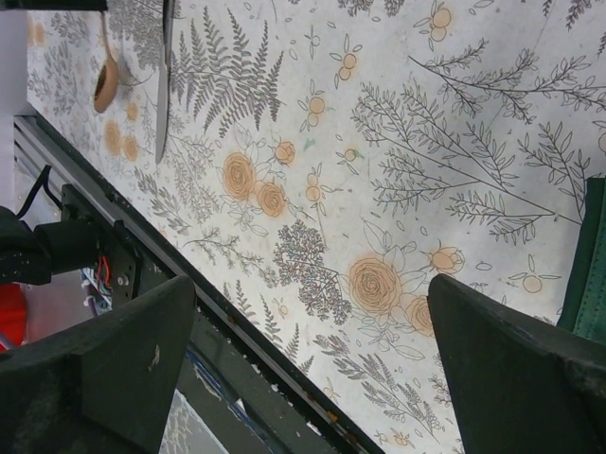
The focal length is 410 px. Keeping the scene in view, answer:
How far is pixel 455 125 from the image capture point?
22.3 centimetres

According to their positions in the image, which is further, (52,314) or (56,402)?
(52,314)

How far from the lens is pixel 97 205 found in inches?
20.53

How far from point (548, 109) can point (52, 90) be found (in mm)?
595

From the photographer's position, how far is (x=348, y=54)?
258 millimetres

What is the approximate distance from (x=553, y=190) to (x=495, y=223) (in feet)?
0.106

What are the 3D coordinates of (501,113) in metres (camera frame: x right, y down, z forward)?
(0.102, -0.058, 0.207)

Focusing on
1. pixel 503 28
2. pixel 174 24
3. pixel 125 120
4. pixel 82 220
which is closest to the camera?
pixel 503 28

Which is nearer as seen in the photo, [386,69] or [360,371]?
[386,69]

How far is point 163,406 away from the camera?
0.118 metres

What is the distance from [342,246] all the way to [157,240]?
0.248 metres

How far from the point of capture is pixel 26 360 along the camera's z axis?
0.072 m

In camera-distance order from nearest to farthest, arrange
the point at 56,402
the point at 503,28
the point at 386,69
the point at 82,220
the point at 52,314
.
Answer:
the point at 56,402 < the point at 503,28 < the point at 386,69 < the point at 82,220 < the point at 52,314

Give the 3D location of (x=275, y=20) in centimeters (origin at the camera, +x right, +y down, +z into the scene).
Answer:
(-2.0, -14.7, 29.2)

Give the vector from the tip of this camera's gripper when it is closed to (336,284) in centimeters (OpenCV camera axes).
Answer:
(2.1, 2.1, 14.6)

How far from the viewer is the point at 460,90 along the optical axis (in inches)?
8.58

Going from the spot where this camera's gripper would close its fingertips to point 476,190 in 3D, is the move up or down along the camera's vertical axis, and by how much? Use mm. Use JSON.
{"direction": "up", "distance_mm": 40}

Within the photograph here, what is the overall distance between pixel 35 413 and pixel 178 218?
14.05 inches

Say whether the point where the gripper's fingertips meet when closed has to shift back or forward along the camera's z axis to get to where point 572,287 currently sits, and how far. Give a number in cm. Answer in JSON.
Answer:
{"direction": "forward", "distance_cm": 3.3}

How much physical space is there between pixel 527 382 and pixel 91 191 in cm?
56.3

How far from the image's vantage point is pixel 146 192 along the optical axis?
442 millimetres

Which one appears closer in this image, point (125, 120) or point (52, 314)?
point (125, 120)

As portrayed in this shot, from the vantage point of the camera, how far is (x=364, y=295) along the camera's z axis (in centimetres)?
28.1

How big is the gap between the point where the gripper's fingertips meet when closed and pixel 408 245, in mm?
122

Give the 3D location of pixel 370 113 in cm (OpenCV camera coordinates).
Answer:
(4.2, -7.1, 25.5)

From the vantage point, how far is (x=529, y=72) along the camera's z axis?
19.6 centimetres

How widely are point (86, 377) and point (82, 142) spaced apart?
0.521 meters
